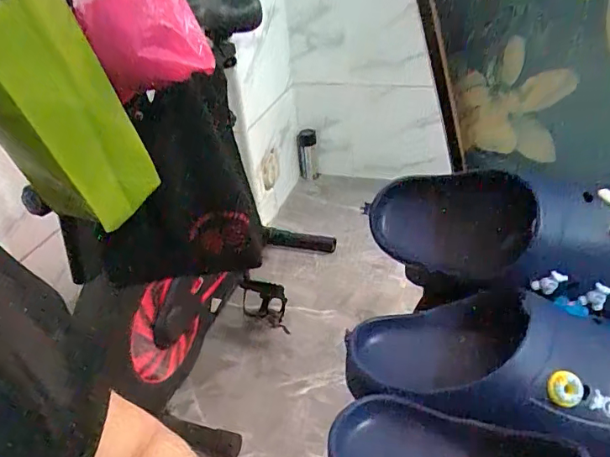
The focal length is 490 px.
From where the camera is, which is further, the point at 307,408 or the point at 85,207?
the point at 307,408

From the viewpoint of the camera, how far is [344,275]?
57.92 inches

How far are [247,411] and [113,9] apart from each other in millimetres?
865

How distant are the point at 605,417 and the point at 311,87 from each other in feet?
6.048

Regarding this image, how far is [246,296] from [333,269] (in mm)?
310

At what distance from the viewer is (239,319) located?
4.256 ft

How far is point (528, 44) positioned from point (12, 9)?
19.63 inches

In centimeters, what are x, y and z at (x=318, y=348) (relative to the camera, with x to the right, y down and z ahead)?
(3.5, 30.0, 123.0)

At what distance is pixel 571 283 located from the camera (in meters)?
0.406

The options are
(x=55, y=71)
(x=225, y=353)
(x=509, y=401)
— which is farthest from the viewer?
(x=225, y=353)

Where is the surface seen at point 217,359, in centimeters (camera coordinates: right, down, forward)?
(-21.5, 32.2, 120.3)

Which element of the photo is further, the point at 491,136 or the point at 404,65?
the point at 404,65

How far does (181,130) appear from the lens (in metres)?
0.634

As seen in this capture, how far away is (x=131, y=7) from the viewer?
19.35 inches

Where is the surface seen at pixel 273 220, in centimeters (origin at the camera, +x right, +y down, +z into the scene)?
(-10.7, -2.7, 166.0)

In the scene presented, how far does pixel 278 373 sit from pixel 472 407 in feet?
2.880

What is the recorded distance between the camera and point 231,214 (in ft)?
2.447

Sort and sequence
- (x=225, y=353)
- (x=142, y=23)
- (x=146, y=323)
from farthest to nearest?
(x=225, y=353) → (x=146, y=323) → (x=142, y=23)

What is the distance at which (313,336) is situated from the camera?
125.8 cm

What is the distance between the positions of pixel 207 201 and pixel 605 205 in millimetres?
515

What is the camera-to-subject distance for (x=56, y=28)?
45.2 centimetres

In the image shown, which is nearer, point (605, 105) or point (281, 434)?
point (605, 105)

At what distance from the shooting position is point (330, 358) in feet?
3.937
